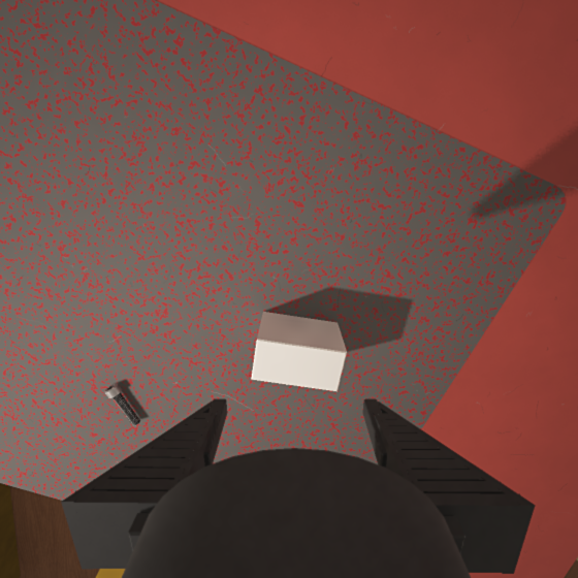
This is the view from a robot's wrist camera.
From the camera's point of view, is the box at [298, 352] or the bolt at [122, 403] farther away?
The bolt.
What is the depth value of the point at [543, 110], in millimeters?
About 228 mm.
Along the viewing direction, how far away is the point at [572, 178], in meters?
About 0.242 m.
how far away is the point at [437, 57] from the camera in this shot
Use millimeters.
About 218 mm.
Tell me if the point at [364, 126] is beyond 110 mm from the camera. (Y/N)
Y.
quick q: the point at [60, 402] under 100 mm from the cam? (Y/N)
N.
